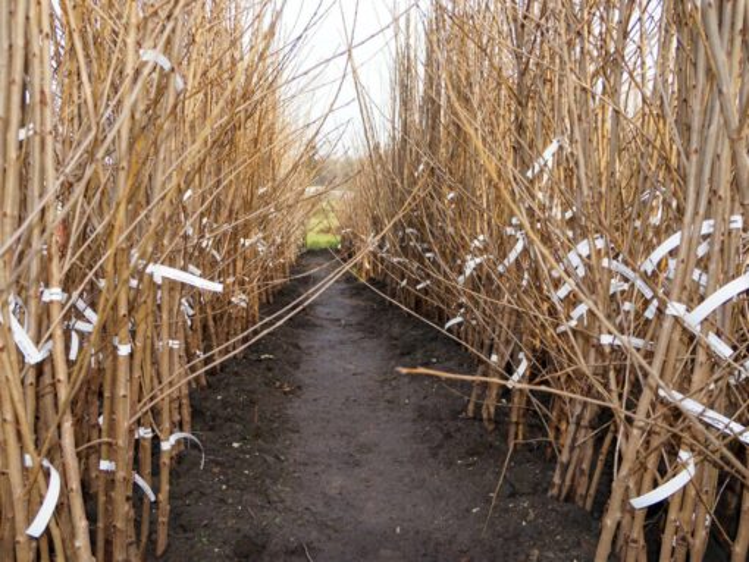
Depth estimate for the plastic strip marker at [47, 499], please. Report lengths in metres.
2.03

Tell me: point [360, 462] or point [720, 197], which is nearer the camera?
point [720, 197]

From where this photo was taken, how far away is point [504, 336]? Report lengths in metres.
2.56

